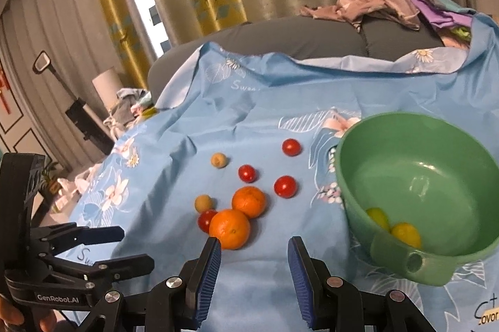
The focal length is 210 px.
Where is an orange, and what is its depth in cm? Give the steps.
Location: (229, 225)
Opposite edges: (209, 229), (250, 229)
Span in the image = 250 - 209 = 41 px
Actual span ≈ 4.4 cm
Distance = focal length * actual span / span in the image = 210 * 4.4 / 41 = 22.5 cm
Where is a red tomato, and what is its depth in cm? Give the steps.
Location: (285, 186)
Opposite edges: (277, 195), (294, 178)
Span in the image = sqrt((294 - 277)^2 + (195 - 178)^2) = 24 px
Actual span ≈ 2.9 cm
Distance = focal length * actual span / span in the image = 210 * 2.9 / 24 = 25.4 cm
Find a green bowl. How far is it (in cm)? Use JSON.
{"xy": [416, 167], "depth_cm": 22.9}
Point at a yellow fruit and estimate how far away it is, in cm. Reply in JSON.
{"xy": [405, 231], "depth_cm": 16.1}
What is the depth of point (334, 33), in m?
0.470
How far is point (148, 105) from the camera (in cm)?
74.7
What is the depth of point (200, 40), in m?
0.605
